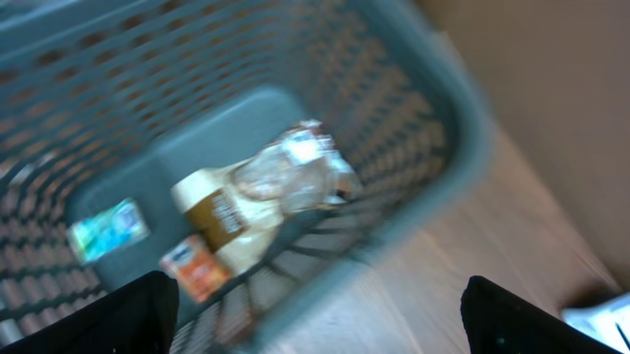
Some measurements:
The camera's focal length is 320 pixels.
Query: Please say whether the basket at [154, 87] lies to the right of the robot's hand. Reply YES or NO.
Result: NO
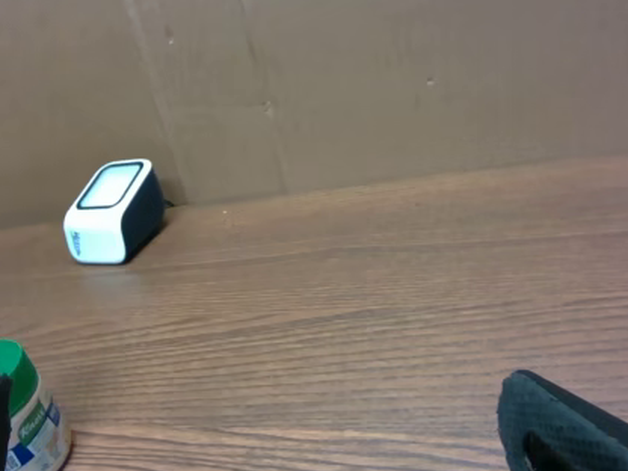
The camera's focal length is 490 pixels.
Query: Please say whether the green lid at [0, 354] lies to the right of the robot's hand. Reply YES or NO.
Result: NO
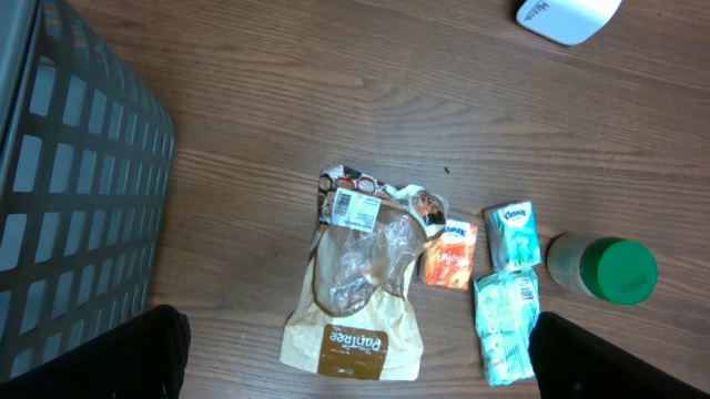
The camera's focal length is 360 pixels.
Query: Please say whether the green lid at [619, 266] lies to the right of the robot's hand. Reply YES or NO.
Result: YES
